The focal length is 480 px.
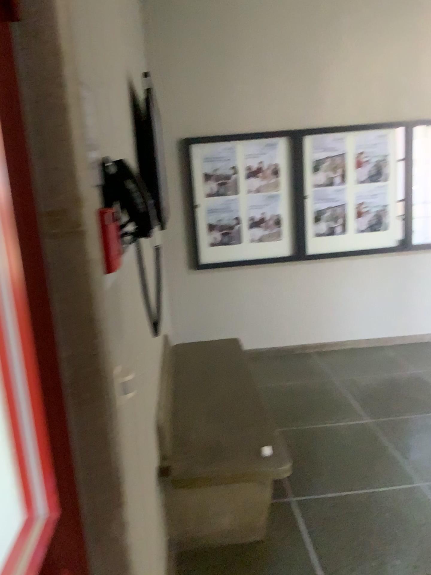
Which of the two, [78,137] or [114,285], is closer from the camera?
[78,137]

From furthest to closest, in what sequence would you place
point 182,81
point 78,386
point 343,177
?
point 343,177, point 182,81, point 78,386

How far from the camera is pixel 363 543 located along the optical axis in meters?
2.08

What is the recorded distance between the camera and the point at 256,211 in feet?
13.9

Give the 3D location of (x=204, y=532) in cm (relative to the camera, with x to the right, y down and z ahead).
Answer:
(-5, 113, 215)

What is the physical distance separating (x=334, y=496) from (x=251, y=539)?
0.50m

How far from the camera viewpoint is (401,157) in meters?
4.20

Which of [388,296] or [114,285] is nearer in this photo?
[114,285]

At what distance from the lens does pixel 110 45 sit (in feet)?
4.41

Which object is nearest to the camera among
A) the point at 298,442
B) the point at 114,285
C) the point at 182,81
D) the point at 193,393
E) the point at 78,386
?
the point at 78,386

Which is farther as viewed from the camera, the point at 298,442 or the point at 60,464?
the point at 298,442

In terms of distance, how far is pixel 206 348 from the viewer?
3318 mm

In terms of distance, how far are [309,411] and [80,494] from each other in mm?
2591

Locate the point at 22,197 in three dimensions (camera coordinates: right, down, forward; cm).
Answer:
(-27, -12, 68)

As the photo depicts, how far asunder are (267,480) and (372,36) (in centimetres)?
363

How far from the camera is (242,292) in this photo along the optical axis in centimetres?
436

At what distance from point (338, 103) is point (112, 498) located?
3.91 metres

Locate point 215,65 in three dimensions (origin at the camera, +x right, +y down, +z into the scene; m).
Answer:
(0.01, -1.78, 3.95)

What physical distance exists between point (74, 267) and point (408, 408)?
296 centimetres

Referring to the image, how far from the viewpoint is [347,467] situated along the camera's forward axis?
2.62 metres

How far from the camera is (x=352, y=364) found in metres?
4.07

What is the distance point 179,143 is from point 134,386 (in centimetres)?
306

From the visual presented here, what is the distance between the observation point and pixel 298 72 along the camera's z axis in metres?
4.01
